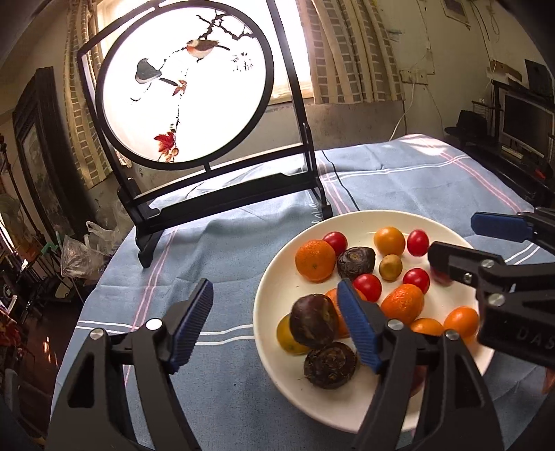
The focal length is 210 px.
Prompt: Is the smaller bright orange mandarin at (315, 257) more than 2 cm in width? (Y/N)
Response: Y

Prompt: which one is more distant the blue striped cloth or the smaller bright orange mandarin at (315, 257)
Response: the smaller bright orange mandarin

